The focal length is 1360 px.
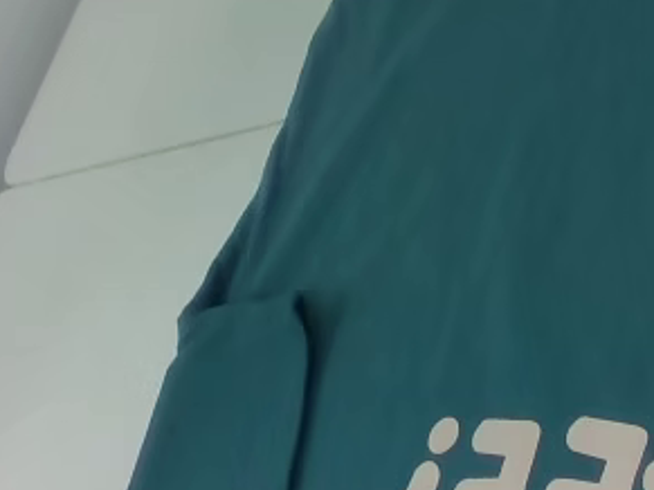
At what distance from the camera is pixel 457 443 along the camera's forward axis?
1.466ft

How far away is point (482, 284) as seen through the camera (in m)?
0.475

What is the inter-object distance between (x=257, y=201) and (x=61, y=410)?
0.153 metres

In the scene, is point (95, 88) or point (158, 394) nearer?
point (158, 394)

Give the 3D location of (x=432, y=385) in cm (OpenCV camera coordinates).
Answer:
(3.6, 4.9, 46.9)

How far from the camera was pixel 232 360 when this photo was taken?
0.565m

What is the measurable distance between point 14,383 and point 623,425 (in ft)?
1.368

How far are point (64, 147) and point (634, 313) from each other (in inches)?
19.64

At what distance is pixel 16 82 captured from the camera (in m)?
0.936

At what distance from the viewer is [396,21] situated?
59.8cm

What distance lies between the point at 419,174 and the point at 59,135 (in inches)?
14.81

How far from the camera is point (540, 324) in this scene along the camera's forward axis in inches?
17.48

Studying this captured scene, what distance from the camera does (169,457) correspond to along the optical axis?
564 mm

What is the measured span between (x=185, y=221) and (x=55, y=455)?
0.418 ft

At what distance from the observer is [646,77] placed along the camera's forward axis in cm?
46.2

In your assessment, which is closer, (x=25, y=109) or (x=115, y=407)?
(x=115, y=407)

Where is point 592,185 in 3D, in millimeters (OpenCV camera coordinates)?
(90, -20, 457)

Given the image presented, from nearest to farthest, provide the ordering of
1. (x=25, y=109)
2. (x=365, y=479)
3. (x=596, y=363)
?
(x=596, y=363) → (x=365, y=479) → (x=25, y=109)

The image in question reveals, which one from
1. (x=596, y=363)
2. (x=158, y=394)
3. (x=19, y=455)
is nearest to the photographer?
(x=596, y=363)

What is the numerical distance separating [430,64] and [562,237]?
136 mm

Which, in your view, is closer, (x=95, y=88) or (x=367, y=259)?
(x=367, y=259)

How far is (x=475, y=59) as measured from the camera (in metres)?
0.542

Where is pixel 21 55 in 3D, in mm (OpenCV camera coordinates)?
(-208, -130, 938)
